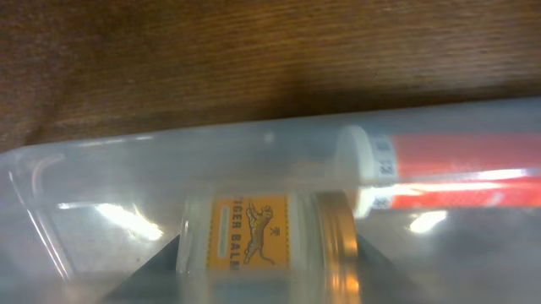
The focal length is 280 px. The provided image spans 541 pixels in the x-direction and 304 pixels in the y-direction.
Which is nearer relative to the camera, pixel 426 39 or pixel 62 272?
pixel 426 39

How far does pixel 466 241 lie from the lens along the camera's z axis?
0.14 meters

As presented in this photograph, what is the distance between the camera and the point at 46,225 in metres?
0.15

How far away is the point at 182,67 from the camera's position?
0.12 m

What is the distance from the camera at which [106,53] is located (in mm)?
116

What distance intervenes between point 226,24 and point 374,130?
7.1 cm

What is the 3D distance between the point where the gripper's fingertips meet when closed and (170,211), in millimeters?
69

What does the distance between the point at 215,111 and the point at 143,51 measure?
0.04m

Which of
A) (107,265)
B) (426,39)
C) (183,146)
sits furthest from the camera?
(107,265)

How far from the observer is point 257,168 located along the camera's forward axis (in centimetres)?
12.6

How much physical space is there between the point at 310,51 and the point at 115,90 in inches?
3.44

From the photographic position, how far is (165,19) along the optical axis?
4.32 inches

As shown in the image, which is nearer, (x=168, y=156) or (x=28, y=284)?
(x=168, y=156)

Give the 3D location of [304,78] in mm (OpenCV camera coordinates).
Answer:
(14, -31, 115)

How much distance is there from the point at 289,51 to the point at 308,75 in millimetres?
12

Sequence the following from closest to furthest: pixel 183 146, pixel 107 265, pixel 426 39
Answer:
pixel 426 39 → pixel 183 146 → pixel 107 265

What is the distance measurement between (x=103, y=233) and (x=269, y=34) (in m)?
0.14

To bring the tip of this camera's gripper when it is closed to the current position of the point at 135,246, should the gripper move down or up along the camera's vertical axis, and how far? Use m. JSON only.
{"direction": "down", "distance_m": 0.018}

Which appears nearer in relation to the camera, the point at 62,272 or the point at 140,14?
the point at 140,14

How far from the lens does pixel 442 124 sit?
3.82 inches

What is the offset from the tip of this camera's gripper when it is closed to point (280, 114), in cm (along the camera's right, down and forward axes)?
(0.5, -5.1, 2.6)

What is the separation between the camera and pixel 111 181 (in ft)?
0.45

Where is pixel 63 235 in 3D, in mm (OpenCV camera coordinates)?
(-116, 46, 152)

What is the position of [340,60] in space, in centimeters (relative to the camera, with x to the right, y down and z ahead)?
(2.8, -3.8, 11.2)

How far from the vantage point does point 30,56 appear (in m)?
0.12

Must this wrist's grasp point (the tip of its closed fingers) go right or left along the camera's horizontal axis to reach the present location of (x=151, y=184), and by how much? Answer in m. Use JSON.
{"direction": "left", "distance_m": 0.059}
